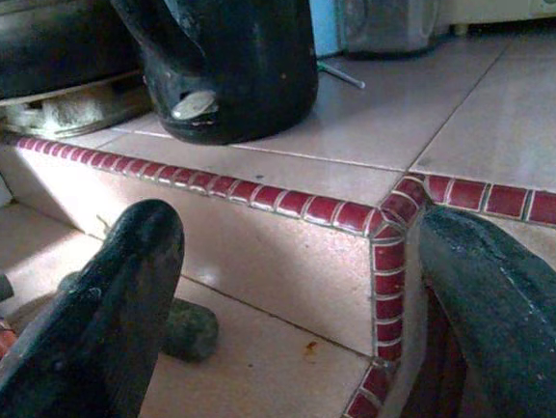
**Question:** Pick the farther one: the point at (165,190) or the point at (470,125).
**Answer:** point at (165,190)

**Question:** Pick the farther one: the point at (423,161) or the point at (0,62).
**Answer:** point at (0,62)

**Question:** Pick the farther one: the point at (73,12) or the point at (306,352).
**Answer:** point at (73,12)

**Question:** How far off is the point at (382,55) from whoever took this picture in cm? Digits only.
**Answer:** 48.9

**Question:** Estimate the real-world distance between the point at (0,62) and the point at (306,352). In cm, please. Digits only.
**Answer:** 37.7

**Question:** How far apart, point to point, are the point at (73,12) and the point at (382,55) in cm? Digits only.
**Answer:** 34.5

